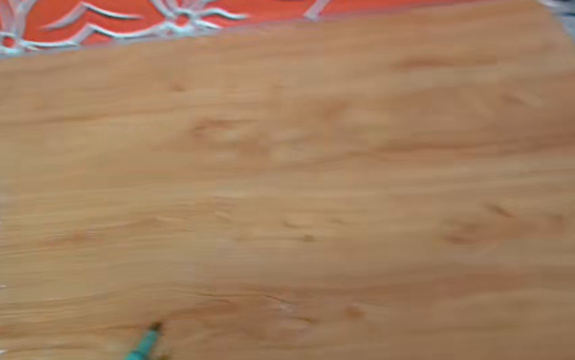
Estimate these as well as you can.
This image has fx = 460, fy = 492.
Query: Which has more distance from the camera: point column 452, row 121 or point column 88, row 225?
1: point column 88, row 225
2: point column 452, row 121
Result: 2: point column 452, row 121
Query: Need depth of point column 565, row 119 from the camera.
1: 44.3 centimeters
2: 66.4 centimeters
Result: 1: 44.3 centimeters
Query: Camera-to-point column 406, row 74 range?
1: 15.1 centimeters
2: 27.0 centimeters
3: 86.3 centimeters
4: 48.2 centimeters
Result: 4: 48.2 centimeters
